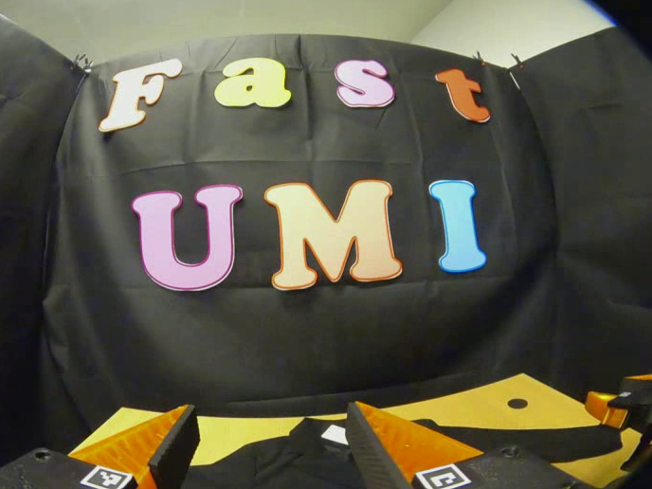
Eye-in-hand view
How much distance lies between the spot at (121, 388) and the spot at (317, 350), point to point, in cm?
59.8
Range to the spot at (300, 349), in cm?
70.5
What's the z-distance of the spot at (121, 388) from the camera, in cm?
63.1
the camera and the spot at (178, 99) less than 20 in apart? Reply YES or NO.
NO
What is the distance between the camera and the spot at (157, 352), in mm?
652
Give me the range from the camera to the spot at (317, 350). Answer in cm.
71.1
